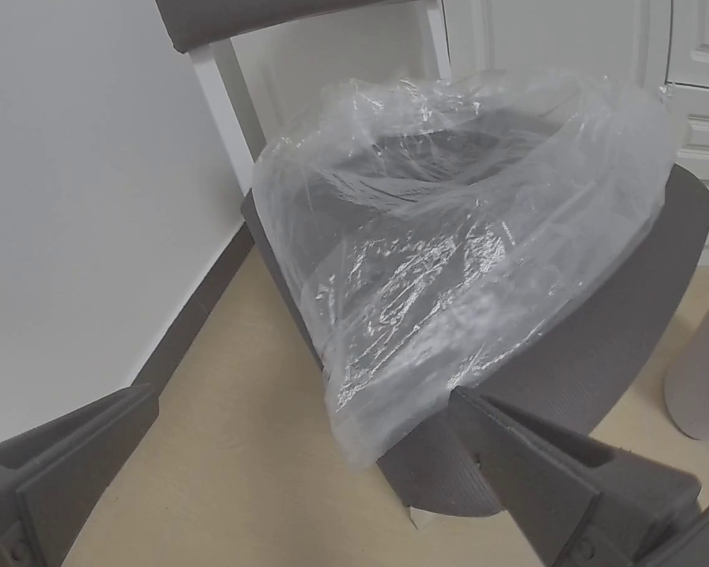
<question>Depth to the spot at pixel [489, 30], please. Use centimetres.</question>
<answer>39.9</answer>
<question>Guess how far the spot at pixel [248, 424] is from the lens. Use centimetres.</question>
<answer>59.3</answer>
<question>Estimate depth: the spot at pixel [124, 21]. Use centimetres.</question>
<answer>42.2</answer>
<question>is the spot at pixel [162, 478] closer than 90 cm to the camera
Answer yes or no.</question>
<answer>Yes.</answer>
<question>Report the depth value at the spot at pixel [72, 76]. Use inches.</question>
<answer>14.1</answer>
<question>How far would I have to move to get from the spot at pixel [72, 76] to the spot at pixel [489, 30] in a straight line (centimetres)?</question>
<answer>73.0</answer>
